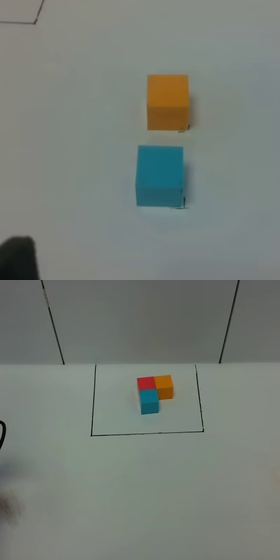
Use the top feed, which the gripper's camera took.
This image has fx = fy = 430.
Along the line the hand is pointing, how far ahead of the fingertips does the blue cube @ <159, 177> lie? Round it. 23 centimetres
